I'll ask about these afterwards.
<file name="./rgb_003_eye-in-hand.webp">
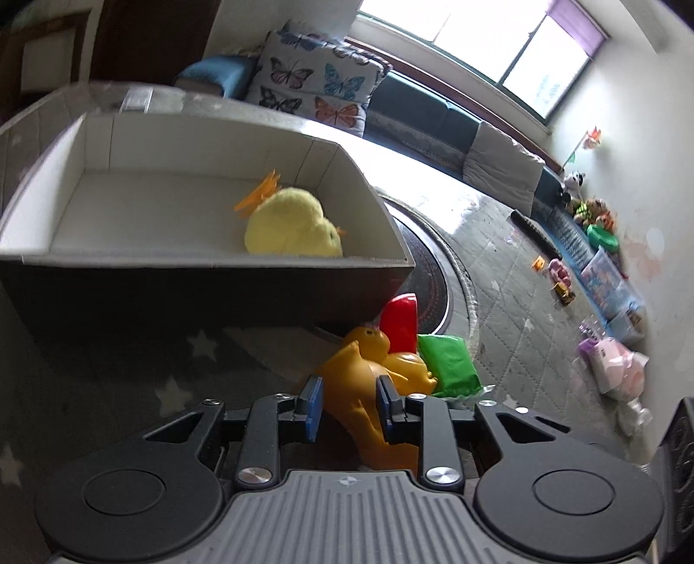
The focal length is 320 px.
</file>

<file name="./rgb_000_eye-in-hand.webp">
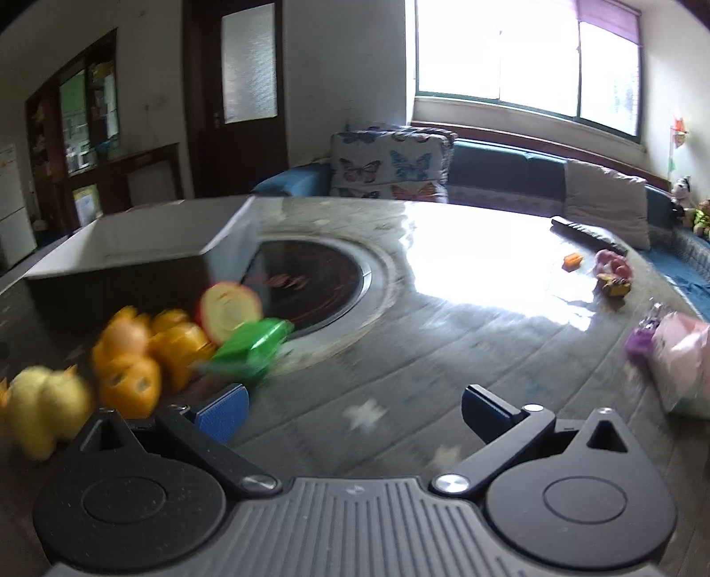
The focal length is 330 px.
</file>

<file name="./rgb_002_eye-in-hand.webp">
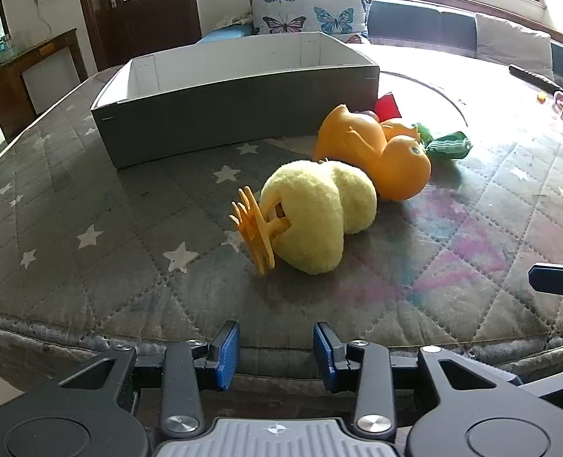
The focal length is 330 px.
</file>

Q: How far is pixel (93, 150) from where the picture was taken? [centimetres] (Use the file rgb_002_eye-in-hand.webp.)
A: Approximately 34.9 cm.
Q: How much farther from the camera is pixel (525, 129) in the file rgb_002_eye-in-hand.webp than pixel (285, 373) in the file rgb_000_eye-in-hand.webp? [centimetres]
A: 8.9 cm.
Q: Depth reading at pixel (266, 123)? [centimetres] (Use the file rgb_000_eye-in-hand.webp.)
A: Approximately 209.9 cm.
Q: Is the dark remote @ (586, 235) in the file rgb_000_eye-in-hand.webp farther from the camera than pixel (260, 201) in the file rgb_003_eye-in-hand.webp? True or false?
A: True.
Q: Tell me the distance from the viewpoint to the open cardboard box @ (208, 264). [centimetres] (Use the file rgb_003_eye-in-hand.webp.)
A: Approximately 15.2 cm.
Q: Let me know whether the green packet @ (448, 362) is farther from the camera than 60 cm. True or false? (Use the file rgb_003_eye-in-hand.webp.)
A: False.
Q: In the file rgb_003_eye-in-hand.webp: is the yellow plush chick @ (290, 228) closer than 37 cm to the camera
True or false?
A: True.
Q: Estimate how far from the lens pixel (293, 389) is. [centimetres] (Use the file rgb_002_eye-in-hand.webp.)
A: Approximately 15.4 cm.
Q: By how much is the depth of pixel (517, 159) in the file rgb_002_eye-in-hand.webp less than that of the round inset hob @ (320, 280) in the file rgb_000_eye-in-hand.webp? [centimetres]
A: 10.8 cm.
